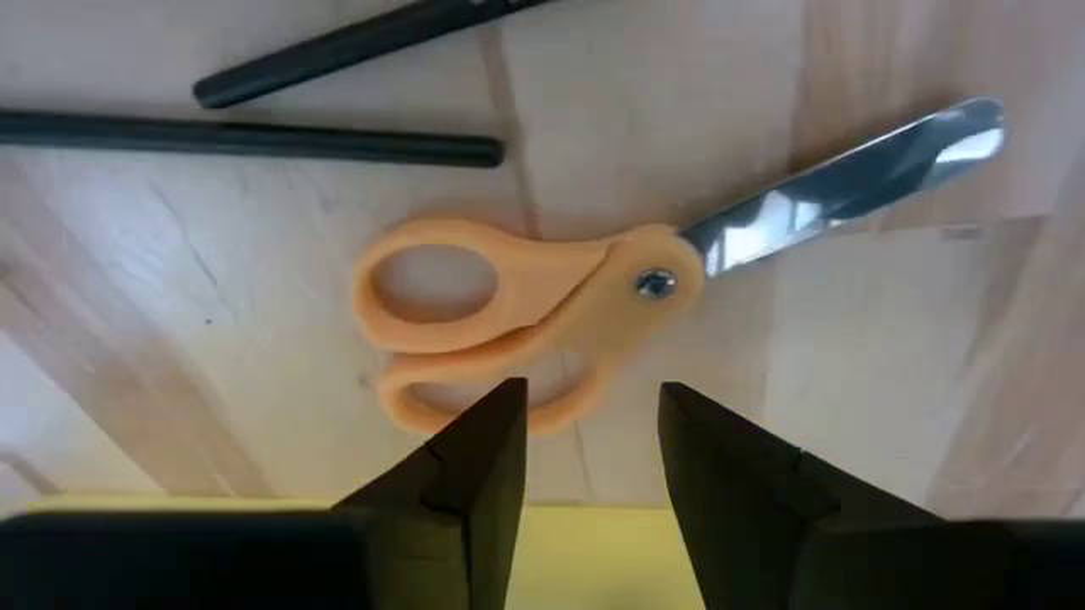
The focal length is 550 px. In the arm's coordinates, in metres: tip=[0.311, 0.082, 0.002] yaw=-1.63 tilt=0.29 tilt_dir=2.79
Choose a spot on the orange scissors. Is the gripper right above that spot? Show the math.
Orange scissors: at (560, 314)
Where the gripper would land: (597, 365)
Offset right in the image: about -0.008 m
Offset up in the image: about 0.015 m
Image right, in the arm's axes = (cos(yaw), sin(yaw)) = (cos(-1.63), sin(-1.63)) = (-0.059, -0.998)
Image up, in the arm's axes = (-sin(yaw), cos(yaw)) = (0.998, -0.059)
Move = offset right * image right + offset up * image up = -0.008 * (-0.059, -0.998) + 0.015 * (0.998, -0.059) = (0.015, 0.007) m
New position = tip + move = (0.311, 0.082) + (0.015, 0.007) = (0.326, 0.089) m
Distance to move = sqrt(0.015^2 + 0.007^2) = 0.017 m
Lined up (within 0.02 m)? 0.017 < 0.02, so yes
